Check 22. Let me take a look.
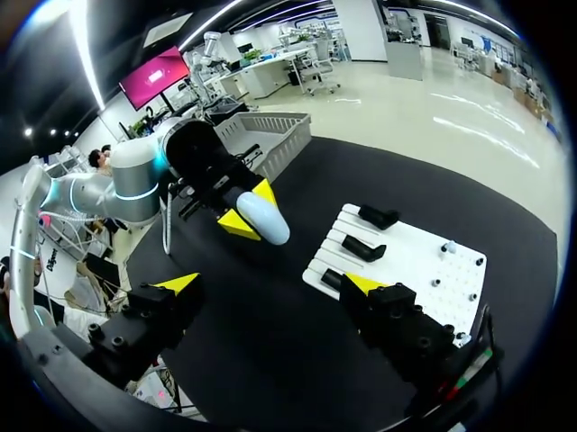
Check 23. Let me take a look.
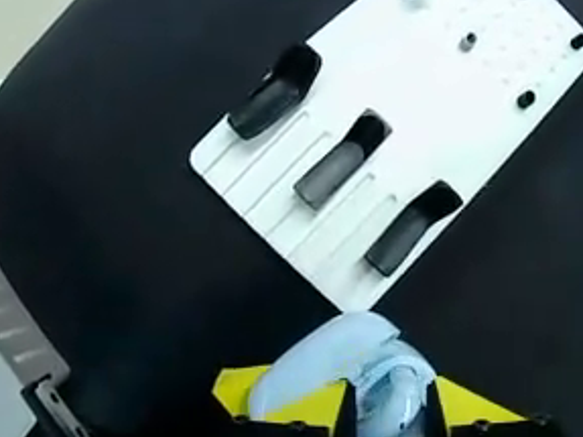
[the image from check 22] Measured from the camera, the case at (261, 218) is 15.2 centimetres away.
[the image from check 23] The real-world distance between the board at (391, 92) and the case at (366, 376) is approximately 21.9 centimetres.
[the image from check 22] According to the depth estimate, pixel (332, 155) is 43.3 centimetres from the camera.
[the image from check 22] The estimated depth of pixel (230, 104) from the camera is 201.5 centimetres.
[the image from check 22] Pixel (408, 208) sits 28.0 centimetres from the camera.
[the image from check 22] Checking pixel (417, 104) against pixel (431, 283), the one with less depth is pixel (431, 283).
